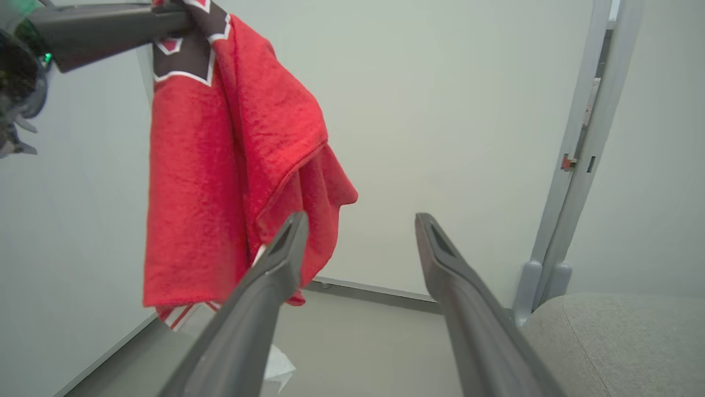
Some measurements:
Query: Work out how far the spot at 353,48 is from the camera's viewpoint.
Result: Roughly 61.1 cm.
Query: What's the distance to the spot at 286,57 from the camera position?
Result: The spot at 286,57 sits about 65.6 cm away.
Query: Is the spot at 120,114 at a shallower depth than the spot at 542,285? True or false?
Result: true
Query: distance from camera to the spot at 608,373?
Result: The spot at 608,373 sits about 29.4 cm away.
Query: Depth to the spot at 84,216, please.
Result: Around 55.5 cm.
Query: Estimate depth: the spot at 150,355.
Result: The depth is 73.5 cm.
